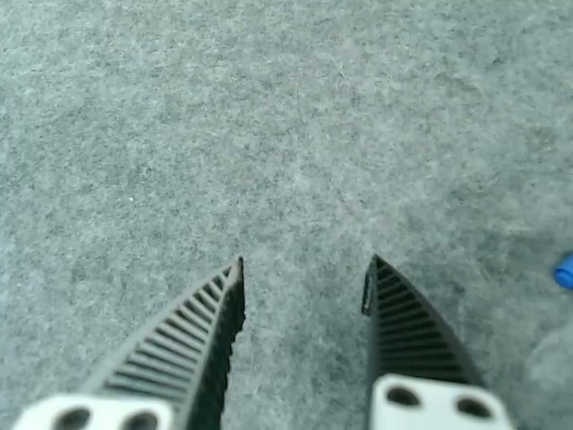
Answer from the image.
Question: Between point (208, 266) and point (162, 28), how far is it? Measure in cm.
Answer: ~14.3cm.

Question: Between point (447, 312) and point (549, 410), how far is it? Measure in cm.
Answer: ~5.0cm.

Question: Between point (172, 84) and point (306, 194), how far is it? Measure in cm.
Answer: ~9.8cm.

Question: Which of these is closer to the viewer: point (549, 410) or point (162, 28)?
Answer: Point (549, 410).

